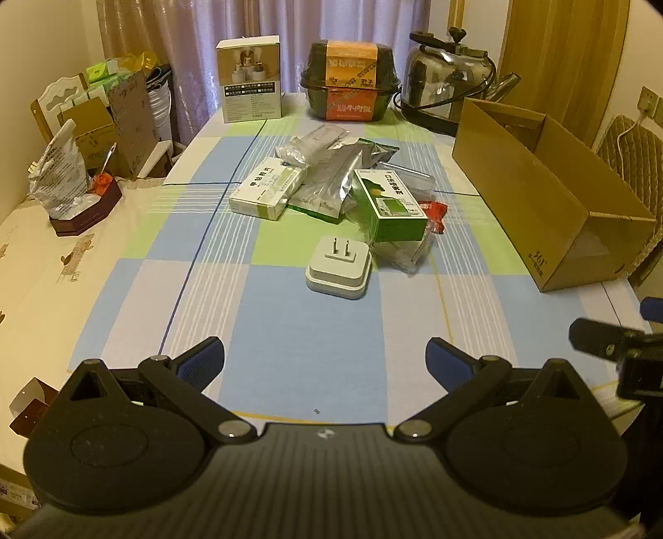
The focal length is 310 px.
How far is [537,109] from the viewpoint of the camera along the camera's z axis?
70.8 cm

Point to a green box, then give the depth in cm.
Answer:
(389, 205), 31.5 cm

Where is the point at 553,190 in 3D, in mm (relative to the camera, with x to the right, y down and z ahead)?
(263, -87, 278)

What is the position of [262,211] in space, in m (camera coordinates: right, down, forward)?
(-0.082, -0.069, 0.392)

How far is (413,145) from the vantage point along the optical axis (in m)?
0.558

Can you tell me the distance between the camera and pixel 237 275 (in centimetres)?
33.6

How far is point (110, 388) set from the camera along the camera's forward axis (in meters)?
0.065

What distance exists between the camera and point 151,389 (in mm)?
74

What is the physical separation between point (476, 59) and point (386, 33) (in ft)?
3.403

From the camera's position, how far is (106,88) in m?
0.770

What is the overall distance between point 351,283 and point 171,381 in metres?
0.240

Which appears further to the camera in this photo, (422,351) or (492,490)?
(422,351)

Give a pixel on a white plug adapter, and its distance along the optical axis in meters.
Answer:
(339, 267), 0.310 meters

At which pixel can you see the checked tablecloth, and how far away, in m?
(298, 331), 0.290 m

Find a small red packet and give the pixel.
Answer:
[433, 213]

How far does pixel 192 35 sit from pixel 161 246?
149.5 cm

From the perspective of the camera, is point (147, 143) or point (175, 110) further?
point (175, 110)

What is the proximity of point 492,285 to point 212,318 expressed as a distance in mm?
318

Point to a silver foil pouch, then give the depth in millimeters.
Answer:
(327,174), 414 millimeters

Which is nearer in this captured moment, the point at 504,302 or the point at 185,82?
the point at 504,302

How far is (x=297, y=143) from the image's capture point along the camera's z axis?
0.445m

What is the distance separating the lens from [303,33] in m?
1.239
